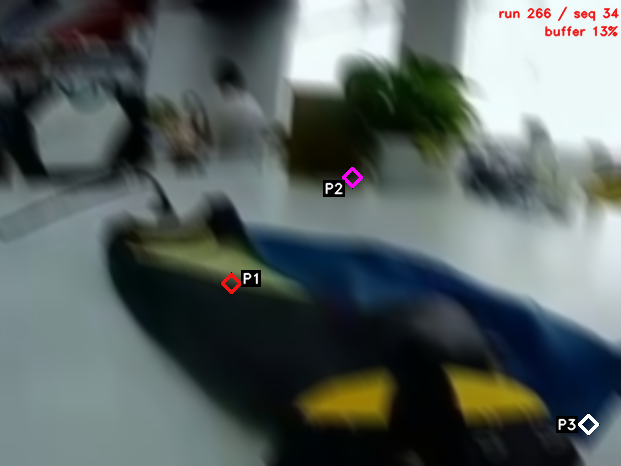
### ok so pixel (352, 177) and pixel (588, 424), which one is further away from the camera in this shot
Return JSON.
{"value": "pixel (352, 177)"}

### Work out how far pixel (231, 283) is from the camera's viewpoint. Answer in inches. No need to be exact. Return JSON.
{"value_in": 12}

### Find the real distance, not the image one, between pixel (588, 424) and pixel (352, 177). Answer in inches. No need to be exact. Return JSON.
{"value_in": 39}

